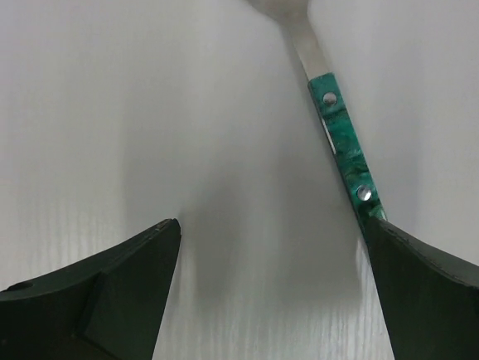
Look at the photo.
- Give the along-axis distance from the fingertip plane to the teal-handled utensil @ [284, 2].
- Roughly 3.3 in ahead of the tips.
